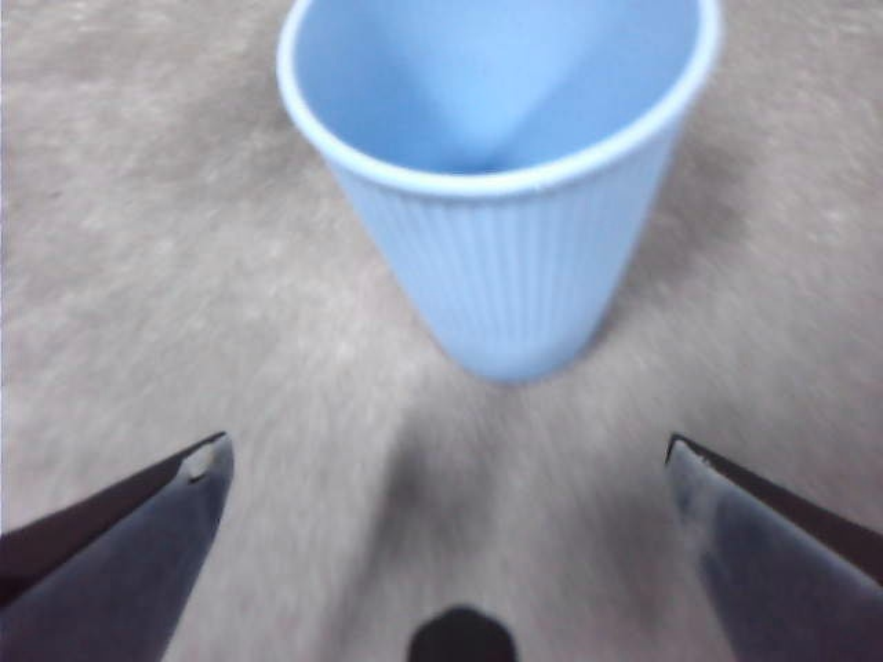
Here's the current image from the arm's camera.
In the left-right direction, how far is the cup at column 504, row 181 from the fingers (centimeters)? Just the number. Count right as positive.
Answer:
+0.8
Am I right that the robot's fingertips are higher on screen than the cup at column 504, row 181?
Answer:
no
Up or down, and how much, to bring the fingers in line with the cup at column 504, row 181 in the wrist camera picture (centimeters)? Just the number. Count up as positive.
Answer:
+5.9
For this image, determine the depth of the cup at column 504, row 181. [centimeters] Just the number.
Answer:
9.8
